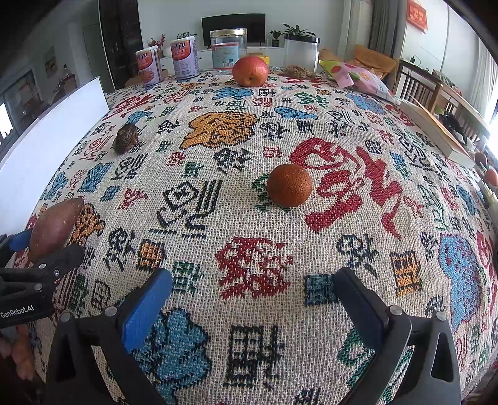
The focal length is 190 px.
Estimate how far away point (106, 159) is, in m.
0.190
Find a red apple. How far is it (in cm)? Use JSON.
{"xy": [250, 72], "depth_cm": 27.0}
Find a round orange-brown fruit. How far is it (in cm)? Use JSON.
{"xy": [289, 185], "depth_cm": 12.6}
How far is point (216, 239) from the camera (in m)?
0.126
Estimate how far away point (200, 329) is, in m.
0.092
